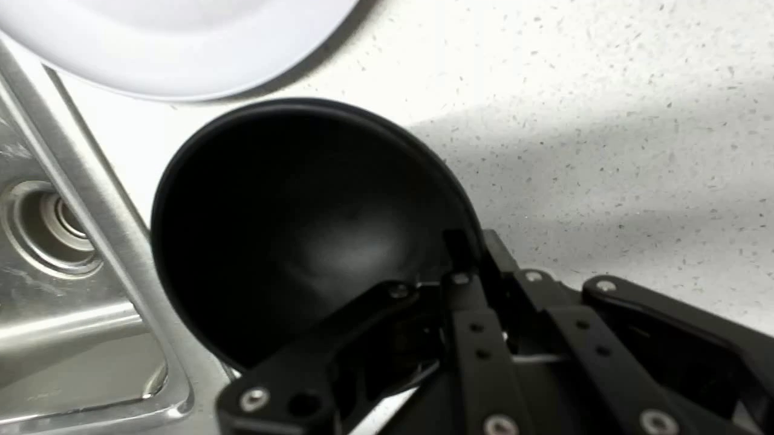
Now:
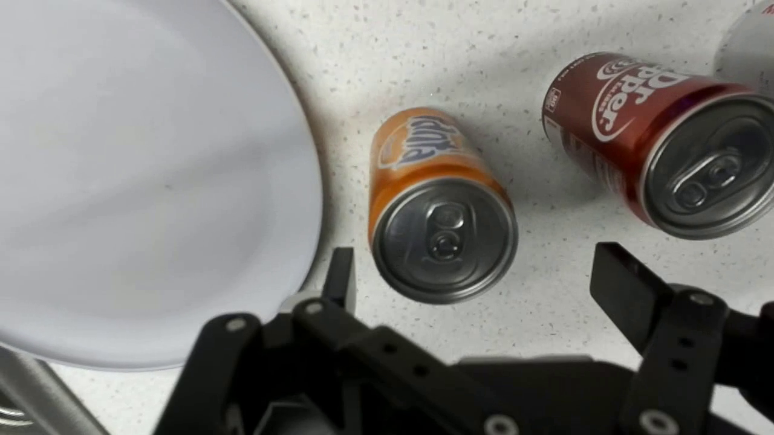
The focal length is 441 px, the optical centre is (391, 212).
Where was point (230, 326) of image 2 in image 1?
on the gripper
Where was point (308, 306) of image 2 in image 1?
on the gripper
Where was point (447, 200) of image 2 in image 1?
out of view
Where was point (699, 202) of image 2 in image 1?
out of view
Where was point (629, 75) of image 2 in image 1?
out of view
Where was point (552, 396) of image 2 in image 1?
on the gripper
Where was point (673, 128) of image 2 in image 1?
out of view
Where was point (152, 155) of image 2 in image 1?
out of view
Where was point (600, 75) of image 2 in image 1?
out of view
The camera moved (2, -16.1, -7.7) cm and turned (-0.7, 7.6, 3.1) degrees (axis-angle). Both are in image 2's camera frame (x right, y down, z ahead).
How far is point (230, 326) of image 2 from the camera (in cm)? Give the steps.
Match in image 1: it moves with the camera, so can't triangulate
Estimated depth ≈ 10.5 cm
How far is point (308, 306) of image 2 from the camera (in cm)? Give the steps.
Match in image 1: it moves with the camera, so can't triangulate
Estimated depth ≈ 11.3 cm
